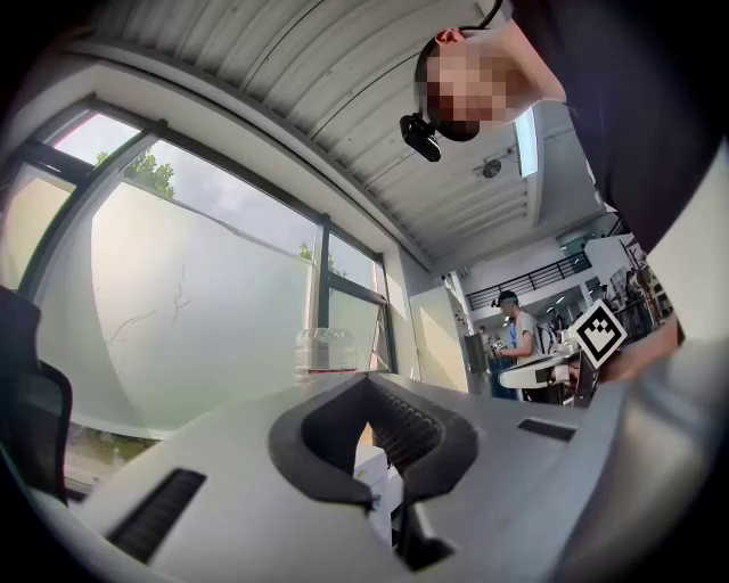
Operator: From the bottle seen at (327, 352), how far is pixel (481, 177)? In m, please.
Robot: 2.29m
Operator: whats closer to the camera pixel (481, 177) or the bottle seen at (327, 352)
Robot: The bottle seen at (327, 352)
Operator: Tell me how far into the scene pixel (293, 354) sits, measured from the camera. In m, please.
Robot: 1.01m
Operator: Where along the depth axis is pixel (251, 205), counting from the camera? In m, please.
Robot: 1.08m
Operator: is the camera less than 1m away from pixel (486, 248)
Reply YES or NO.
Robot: NO
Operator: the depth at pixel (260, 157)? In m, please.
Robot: 1.00m
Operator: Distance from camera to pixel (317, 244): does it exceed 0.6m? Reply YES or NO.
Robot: YES
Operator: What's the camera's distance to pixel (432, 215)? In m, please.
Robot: 2.09m
